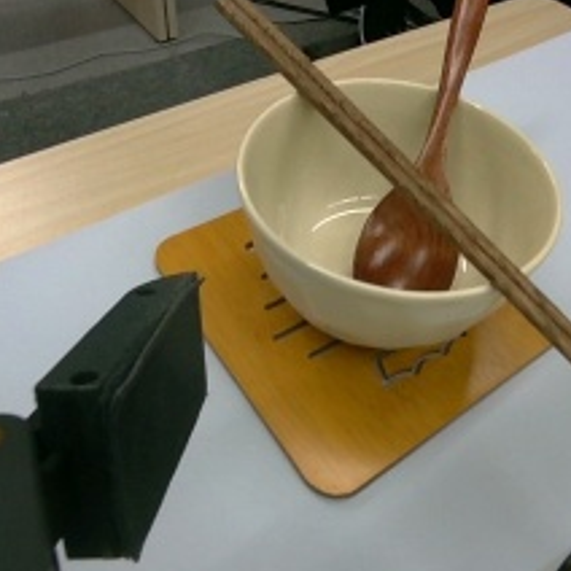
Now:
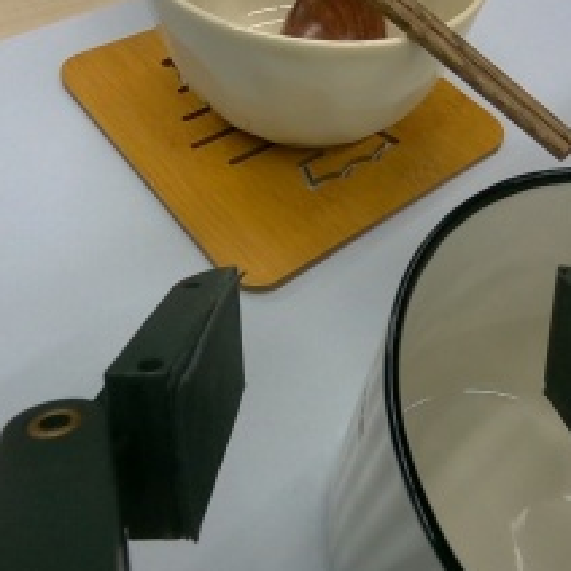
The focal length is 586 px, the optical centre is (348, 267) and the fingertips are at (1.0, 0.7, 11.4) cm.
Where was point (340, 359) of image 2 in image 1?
out of view
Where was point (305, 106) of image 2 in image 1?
[387, 330]
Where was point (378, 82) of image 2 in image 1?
[448, 308]
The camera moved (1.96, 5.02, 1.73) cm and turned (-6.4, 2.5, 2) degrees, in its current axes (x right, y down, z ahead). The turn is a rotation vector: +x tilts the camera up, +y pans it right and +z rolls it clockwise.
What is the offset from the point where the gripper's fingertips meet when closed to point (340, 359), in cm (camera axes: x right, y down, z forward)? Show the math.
In image 1: out of view, so can't triangulate
Depth ≈ 18.6 cm
Right of the camera = (x − centre x) × depth ÷ focal length = (340 − 348) × 18.6 ÷ 586 = -0.3 cm
Down from the camera = (y − centre y) × depth ÷ focal length = (359 − 267) × 18.6 ÷ 586 = 2.9 cm
Offset = (right, down, depth) − fingertips = (-0.3, 2.9, 18.6) − (1.0, 0.7, 11.4) = (-1.3, 2.2, 7.2) cm
Between the fingers? no
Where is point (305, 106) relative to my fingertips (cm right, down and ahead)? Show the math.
In image 1: (387, 330)
Lens distortion: small
Corrected for the turn = (387, 330) rotated by (6.4, -2.5, -2) degrees = (362, 263)
Parallax in y = 263 − 106 = 157 px
Pixels from centre = 263 − 267 = -4 px
Depth = (focal length × move down − pixels from centre × move ahead) ÷ parallax = (586 × 5.02 − (-4) × 1.73) ÷ 157 = (2941.72 − (-6.92)) ÷ 157 = 2948.64 ÷ 157 = 18.8 cm
Right of the camera = (x − centre x) × depth ÷ focal length = (305 − 348) × 18.8 ÷ 586 = -1.4 cm
Down from the camera = (y − centre y) × depth ÷ focal length = (106 − 267) × 18.8 ÷ 586 = -5.2 cm
Offset = (right, down, depth) − fingertips = (-1.4, -5.2, 18.8) − (1.0, 0.7, 11.4) = (-2.4, -5.9, 7.4) cm
Between the fingers? no
